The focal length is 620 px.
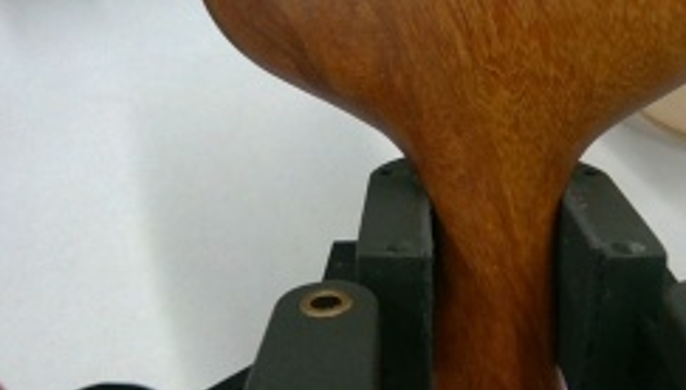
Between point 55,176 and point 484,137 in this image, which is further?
point 55,176

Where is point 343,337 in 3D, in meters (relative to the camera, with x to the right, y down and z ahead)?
(0.000, 0.016, 0.067)

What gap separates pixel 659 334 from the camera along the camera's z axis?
0.067 metres

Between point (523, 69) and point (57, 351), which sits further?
point (57, 351)

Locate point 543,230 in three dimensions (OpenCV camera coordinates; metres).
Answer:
(0.029, 0.005, 0.086)

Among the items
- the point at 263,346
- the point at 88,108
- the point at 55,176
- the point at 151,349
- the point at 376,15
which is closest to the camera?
the point at 263,346

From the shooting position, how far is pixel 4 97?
29.3 cm

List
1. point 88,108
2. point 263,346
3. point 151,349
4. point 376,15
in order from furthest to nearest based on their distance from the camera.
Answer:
point 88,108, point 151,349, point 376,15, point 263,346

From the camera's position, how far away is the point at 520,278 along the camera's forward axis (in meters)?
0.085

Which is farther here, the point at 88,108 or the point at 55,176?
the point at 88,108

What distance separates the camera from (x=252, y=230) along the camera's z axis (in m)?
0.217

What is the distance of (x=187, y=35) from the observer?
320 mm

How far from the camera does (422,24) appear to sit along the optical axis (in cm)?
8.6

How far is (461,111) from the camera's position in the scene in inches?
3.42

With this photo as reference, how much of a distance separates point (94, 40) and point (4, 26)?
0.176ft

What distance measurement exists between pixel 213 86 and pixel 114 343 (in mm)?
132

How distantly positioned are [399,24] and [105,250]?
16.3 cm

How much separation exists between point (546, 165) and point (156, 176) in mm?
186

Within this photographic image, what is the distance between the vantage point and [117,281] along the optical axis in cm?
20.8

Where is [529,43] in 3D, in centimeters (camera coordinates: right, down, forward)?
(2.6, -2.1, 8.3)

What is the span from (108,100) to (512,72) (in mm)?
236

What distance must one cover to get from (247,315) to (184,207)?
0.057 m

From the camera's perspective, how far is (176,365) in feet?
0.595
